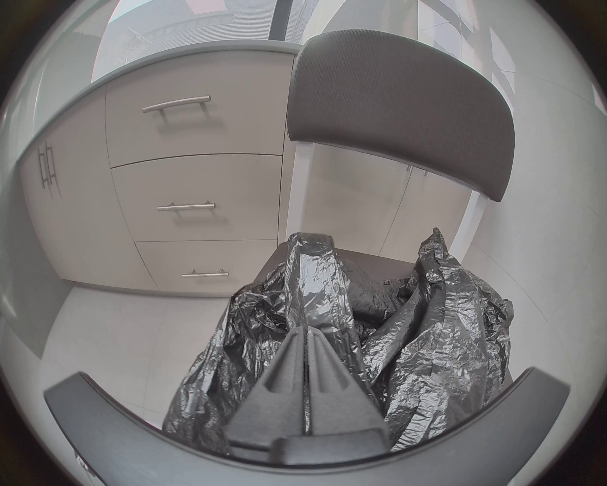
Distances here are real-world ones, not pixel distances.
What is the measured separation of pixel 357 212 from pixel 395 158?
252mm

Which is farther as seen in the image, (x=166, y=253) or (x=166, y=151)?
(x=166, y=253)

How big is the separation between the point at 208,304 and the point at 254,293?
0.631 meters

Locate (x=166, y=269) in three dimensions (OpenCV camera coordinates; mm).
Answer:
(-444, 83, 435)

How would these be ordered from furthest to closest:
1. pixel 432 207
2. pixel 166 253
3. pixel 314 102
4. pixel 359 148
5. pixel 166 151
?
1. pixel 432 207
2. pixel 166 253
3. pixel 166 151
4. pixel 359 148
5. pixel 314 102

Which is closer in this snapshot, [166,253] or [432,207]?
[166,253]

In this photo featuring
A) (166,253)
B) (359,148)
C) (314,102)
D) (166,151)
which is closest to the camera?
(314,102)

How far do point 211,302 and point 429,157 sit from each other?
799 mm

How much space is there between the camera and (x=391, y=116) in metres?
0.164

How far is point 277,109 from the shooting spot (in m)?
0.269

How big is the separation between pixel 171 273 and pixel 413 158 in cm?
68.3

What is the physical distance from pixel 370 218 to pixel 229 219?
0.404 metres

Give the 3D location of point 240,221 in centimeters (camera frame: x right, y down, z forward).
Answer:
(-15.7, -5.6, 40.1)

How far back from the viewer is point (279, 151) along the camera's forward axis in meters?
0.322

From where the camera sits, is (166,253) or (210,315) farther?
(210,315)

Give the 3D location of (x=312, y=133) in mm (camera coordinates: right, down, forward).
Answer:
(14, -151, 197)

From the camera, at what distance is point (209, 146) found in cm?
28.2

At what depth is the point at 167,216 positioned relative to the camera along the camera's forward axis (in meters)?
0.345

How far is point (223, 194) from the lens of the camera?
1.147 feet

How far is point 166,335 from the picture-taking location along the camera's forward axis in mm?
447

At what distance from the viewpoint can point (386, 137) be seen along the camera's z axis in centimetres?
18.0

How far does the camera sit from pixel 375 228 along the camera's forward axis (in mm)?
503

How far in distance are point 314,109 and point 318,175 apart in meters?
0.196
